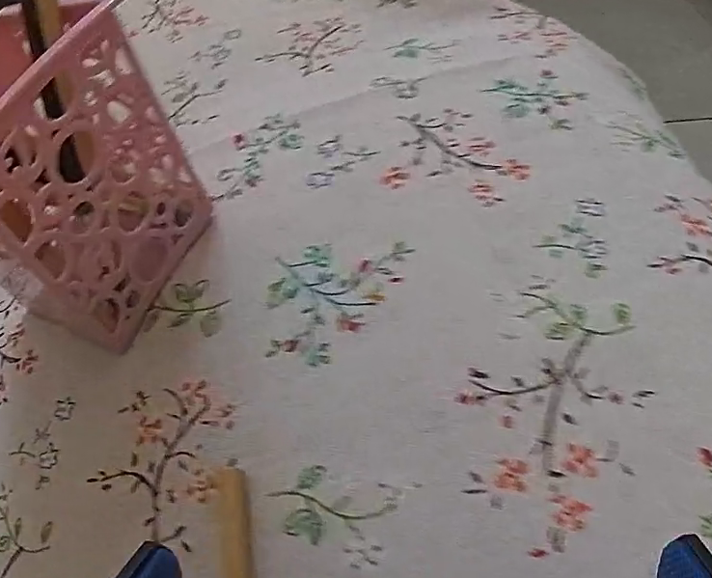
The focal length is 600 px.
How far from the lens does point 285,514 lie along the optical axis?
0.527 ft

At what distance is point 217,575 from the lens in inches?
6.04

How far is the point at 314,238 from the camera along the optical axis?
21.5cm

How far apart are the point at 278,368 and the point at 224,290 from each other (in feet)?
0.129

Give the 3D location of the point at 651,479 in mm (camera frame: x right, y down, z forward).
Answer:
(83, 52, 147)

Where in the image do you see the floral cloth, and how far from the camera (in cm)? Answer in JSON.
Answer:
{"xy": [529, 325], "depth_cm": 18.1}

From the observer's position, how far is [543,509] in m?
0.149

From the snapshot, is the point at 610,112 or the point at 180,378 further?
the point at 610,112

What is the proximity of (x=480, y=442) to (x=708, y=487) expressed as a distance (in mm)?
70

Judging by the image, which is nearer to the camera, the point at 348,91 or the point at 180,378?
the point at 180,378

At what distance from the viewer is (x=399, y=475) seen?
16.2cm

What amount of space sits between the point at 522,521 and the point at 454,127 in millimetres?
157

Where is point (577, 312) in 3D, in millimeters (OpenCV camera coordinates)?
(70, 6, 180)

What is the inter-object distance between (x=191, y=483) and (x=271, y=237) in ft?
0.306

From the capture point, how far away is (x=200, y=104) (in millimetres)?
278

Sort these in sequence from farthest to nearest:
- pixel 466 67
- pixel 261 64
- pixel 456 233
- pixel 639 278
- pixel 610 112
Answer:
pixel 261 64
pixel 466 67
pixel 610 112
pixel 456 233
pixel 639 278

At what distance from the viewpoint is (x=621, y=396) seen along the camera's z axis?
0.163 m

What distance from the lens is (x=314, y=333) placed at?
19.3 cm
